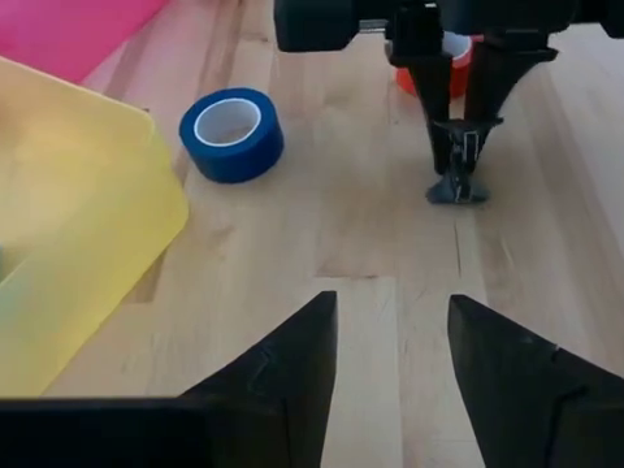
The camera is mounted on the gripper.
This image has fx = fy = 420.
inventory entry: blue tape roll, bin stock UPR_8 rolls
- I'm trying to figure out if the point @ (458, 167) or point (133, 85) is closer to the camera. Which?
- the point @ (458, 167)
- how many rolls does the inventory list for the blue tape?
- UPR_8 rolls
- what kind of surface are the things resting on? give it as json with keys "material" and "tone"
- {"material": "wood", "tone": "light"}
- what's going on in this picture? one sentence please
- a gripper's dark jaws point over a light wooden tabletop with a blue roll of tape, a red roll, a yellow container and something pink, while another black gripper-like device reaches in from the top.
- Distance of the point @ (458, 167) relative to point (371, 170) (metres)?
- ~0.054 m
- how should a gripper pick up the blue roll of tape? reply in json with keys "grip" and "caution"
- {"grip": "close the jaws on opposite outer sides, or pinch the ring with one finger in the hole", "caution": "don't squeeze so hard that the roll gets crushed"}
